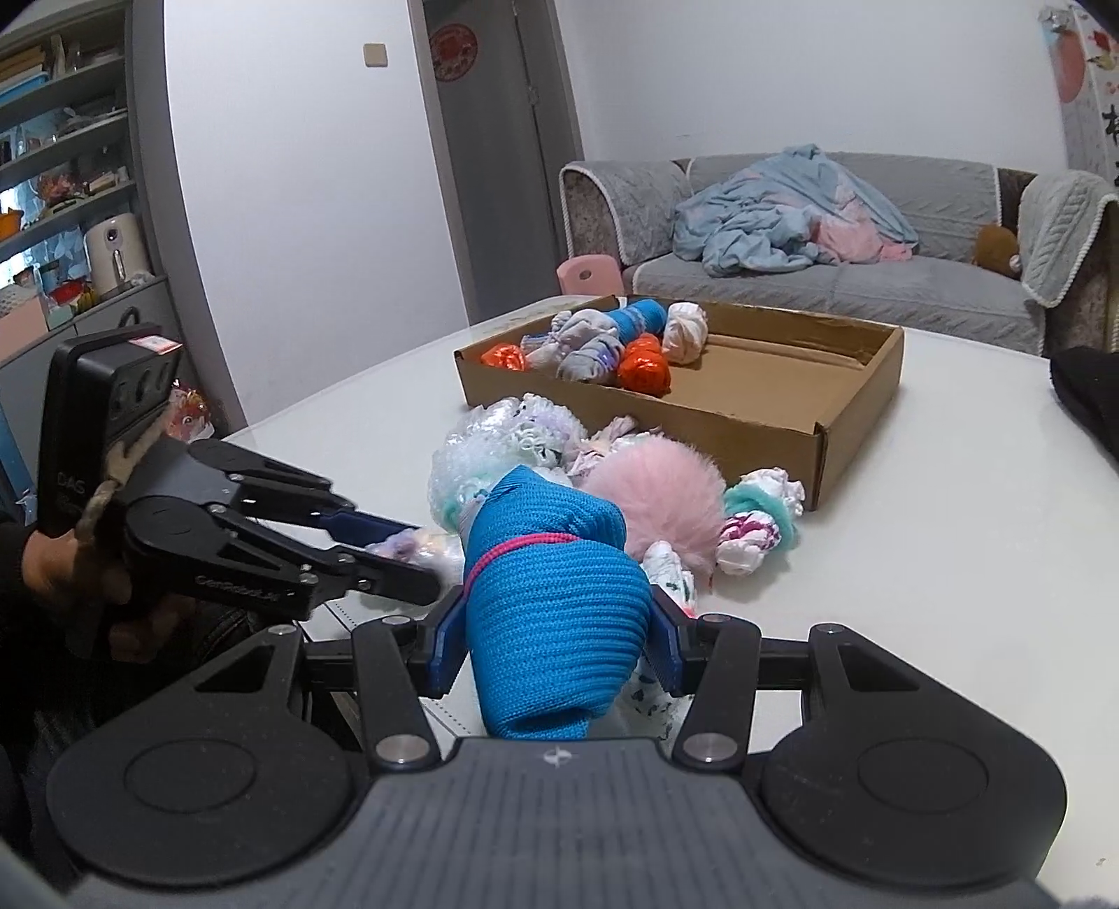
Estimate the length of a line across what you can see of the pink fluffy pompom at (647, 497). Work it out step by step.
Physical span: about 6.3 cm
Endpoints: (584, 481), (724, 517)
Span in pixels = sqrt((724 - 584)^2 + (517 - 481)^2) = 145 px
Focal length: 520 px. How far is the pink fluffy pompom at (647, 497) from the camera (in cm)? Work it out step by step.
Depth = focal length * physical span / span in pixels = 520 * 6.3 / 145 = 22.6 cm
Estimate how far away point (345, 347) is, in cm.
143.9
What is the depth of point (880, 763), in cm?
4.7
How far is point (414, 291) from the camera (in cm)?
157.4
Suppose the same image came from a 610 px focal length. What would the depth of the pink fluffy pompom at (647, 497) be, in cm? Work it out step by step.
Depth = focal length * physical span / span in pixels = 610 * 6.3 / 145 = 26.5 cm
